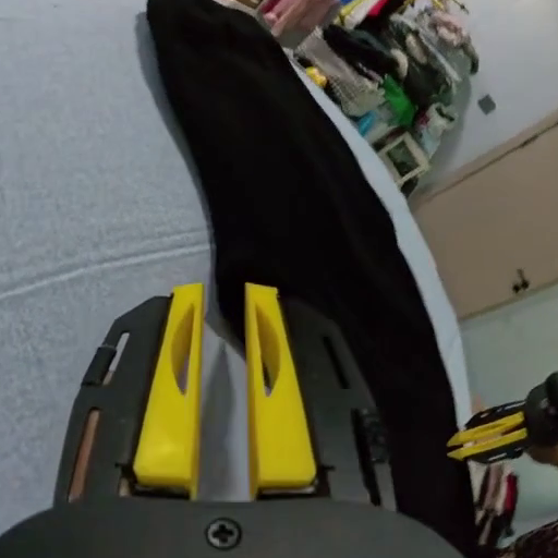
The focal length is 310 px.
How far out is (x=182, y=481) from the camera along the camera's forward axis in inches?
2.21

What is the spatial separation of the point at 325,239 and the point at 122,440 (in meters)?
0.259

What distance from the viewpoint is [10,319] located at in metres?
0.096

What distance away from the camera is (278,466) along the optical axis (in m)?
0.062

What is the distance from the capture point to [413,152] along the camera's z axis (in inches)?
69.79

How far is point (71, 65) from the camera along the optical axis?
0.551 feet

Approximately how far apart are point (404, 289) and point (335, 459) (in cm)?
36.5

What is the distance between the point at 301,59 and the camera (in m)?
1.332

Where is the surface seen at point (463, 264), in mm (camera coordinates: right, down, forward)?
(1358, -118, 2065)

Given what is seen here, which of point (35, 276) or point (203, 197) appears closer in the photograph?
point (35, 276)

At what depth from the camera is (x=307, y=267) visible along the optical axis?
255 mm

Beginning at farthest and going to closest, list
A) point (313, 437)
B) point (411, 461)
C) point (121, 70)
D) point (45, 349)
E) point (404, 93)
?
point (404, 93) → point (411, 461) → point (121, 70) → point (45, 349) → point (313, 437)

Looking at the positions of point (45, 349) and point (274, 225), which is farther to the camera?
point (274, 225)

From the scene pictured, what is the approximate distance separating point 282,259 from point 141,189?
0.114 metres

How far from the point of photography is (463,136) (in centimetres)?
185.6

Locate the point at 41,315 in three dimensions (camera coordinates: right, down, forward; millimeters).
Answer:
(-103, 15, 107)

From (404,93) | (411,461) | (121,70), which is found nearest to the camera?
(121,70)

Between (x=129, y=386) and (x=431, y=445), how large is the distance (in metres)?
0.394

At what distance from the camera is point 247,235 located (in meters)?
0.218

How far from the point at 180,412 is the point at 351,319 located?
0.746 ft

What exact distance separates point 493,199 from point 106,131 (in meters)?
2.381

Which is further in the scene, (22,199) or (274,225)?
(274,225)

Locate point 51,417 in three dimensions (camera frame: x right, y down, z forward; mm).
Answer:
(-92, 58, 95)
